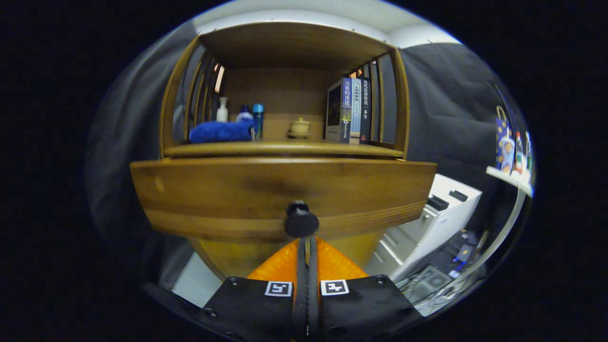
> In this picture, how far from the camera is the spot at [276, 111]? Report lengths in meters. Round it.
Around 0.62 m.
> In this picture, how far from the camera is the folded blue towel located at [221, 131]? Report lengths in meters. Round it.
Around 0.35 m.
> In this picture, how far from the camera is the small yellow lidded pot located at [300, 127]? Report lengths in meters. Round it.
Around 0.56 m.
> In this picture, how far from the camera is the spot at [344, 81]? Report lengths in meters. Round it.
Around 0.43 m.
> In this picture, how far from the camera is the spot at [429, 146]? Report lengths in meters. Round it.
Around 1.05 m.
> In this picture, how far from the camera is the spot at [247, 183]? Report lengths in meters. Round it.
Around 0.16 m.
